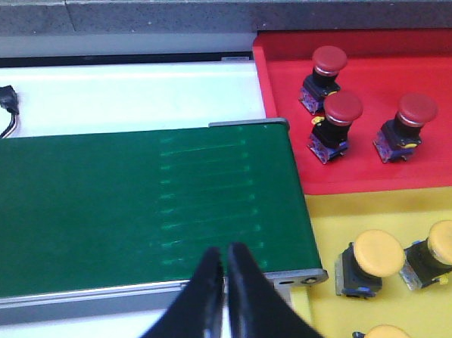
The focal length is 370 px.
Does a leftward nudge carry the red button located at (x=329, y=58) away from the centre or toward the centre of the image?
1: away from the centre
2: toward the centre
2: toward the centre
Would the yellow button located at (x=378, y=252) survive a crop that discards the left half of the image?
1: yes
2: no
1: yes
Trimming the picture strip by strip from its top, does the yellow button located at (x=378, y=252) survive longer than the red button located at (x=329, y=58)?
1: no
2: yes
2: yes
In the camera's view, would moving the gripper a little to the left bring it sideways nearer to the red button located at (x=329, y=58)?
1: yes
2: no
2: no
